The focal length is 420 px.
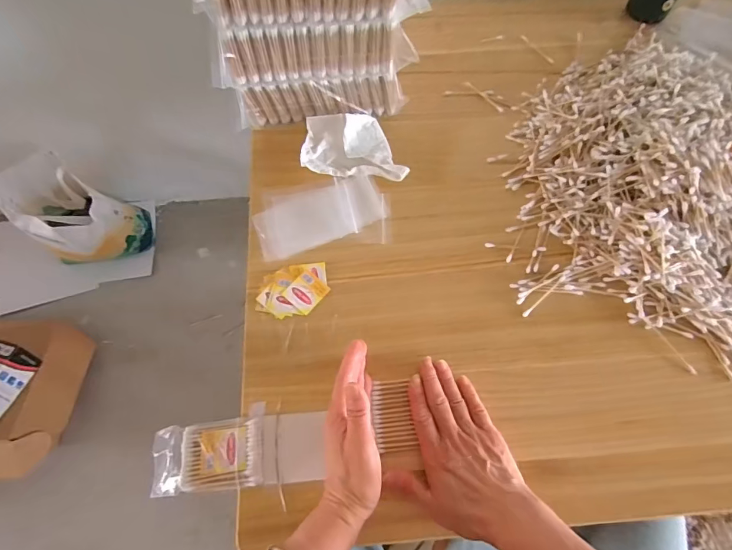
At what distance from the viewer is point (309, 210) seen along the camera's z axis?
0.537m

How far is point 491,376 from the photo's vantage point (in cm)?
47.5

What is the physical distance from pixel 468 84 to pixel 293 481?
60.3 cm

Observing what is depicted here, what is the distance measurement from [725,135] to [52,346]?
148.1cm

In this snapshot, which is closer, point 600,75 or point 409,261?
point 409,261

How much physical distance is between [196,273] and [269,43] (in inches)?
35.69

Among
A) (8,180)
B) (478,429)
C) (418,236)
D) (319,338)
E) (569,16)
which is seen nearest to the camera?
(478,429)

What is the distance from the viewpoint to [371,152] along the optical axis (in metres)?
0.586

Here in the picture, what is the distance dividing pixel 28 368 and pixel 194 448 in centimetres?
98.3

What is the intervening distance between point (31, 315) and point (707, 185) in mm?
1621

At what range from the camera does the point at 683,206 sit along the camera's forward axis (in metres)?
0.510

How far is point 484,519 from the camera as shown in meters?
0.364

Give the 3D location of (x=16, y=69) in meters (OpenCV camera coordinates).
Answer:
(-1.470, -0.865, 1.763)

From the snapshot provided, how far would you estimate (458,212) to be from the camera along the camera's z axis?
0.556m

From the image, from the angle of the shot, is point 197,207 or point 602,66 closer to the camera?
point 602,66

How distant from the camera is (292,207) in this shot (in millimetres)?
538

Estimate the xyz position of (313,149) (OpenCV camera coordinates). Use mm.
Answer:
(-73, -175, 587)

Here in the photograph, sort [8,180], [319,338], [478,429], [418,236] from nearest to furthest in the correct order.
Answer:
[478,429] < [319,338] < [418,236] < [8,180]

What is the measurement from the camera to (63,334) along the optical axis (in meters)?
1.168

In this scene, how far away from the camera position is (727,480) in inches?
16.91

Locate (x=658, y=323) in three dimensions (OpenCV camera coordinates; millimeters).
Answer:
(344, 57, 493)

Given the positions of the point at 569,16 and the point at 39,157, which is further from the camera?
the point at 39,157

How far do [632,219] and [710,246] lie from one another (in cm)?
10.0
